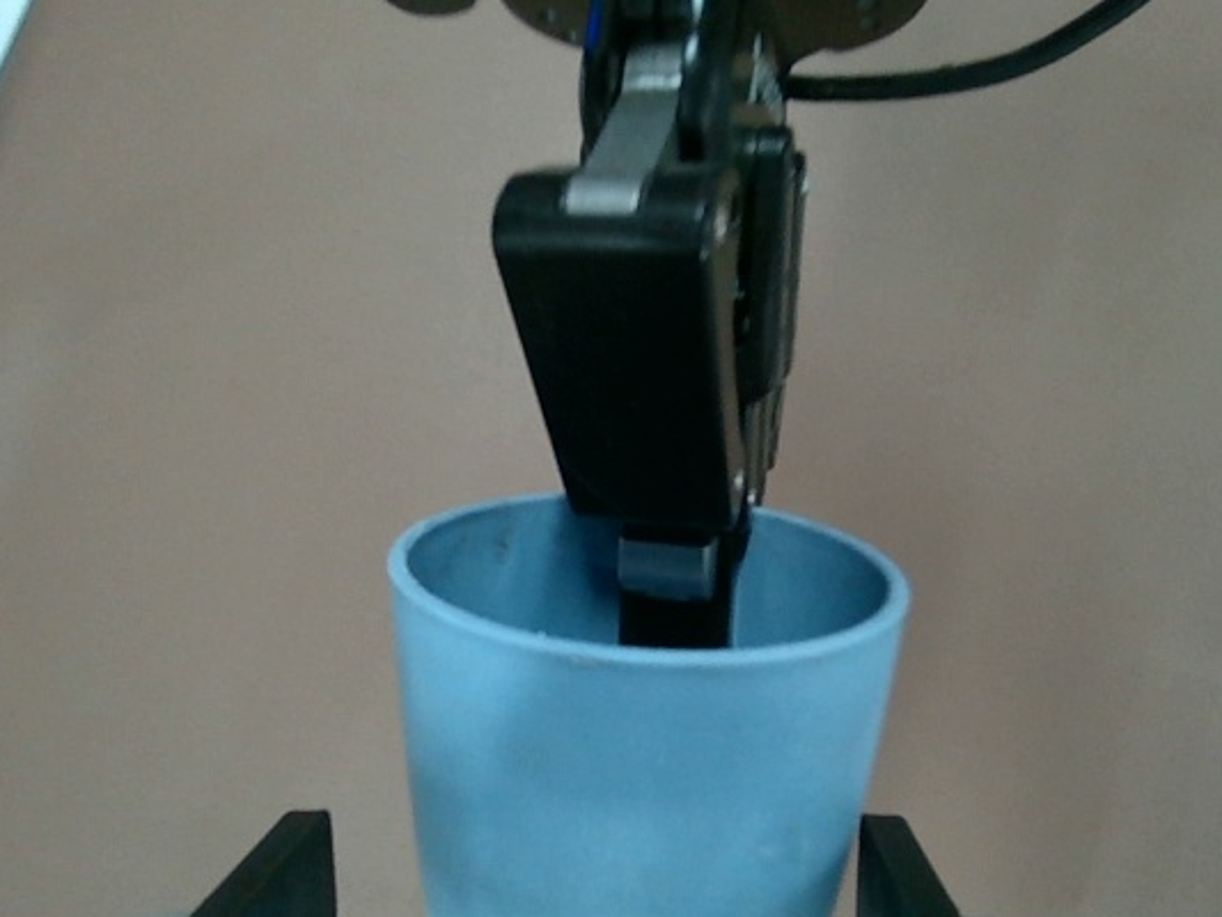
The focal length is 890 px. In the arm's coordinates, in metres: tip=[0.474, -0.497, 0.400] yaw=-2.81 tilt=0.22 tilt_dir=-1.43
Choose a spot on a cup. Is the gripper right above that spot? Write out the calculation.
Cup: at (636, 814)
Where the gripper would land: (595, 868)
Error right in the image: about 0.007 m
Error up in the image: about 0.017 m
Image right, in the arm's axes = (cos(yaw), sin(yaw)) = (cos(-2.81), sin(-2.81)) = (-0.946, -0.326)
Image up, in the arm's axes = (-sin(yaw), cos(yaw)) = (0.326, -0.946)
Move = error right * image right + error up * image up = 0.007 * (-0.946, -0.326) + 0.017 * (0.326, -0.946) = (-0.001, -0.018) m
Target = tip + move = (0.474, -0.497) + (-0.001, -0.018) = (0.473, -0.515) m
Length of the move = sqrt((-0.001)^2 + (-0.018)^2) = 0.018 m
Lined up (within 0.02 m)? 0.018 < 0.02, so yes
